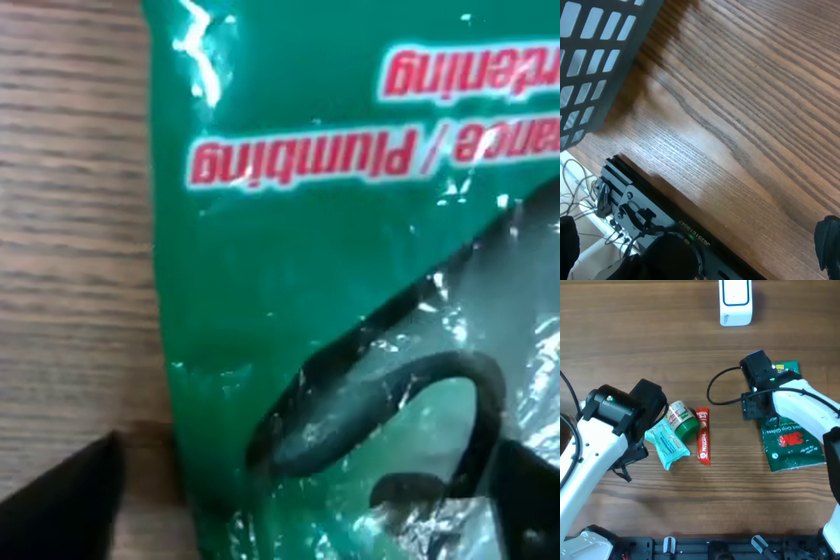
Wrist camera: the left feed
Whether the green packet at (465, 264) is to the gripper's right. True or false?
true

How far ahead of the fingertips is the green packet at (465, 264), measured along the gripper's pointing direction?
1.6 centimetres more.

